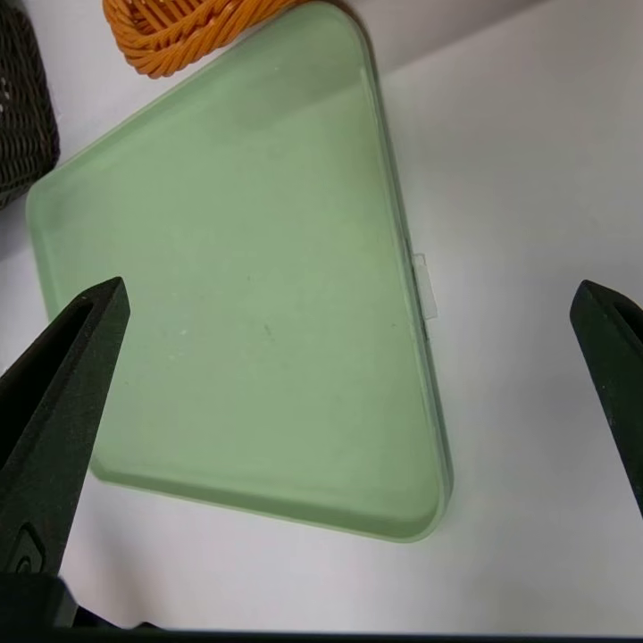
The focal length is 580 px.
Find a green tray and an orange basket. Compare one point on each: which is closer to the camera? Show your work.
Green tray: at (227, 202), depth ≈ 34.9 cm
Orange basket: at (168, 29), depth ≈ 22.8 cm
Depths: 22.8 < 34.9
Answer: orange basket
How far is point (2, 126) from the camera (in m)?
0.435
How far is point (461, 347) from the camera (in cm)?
26.2
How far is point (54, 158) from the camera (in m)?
0.482
